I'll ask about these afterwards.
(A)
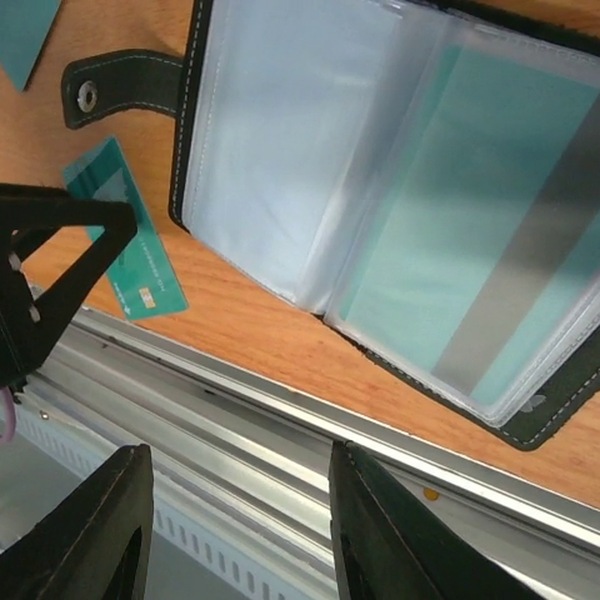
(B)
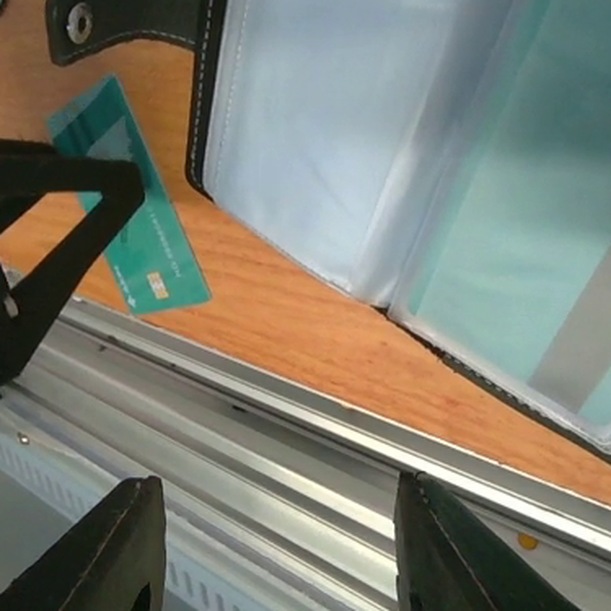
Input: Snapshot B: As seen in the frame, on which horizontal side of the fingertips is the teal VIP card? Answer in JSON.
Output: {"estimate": "left"}
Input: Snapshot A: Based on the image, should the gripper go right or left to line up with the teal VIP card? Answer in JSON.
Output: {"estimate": "left"}
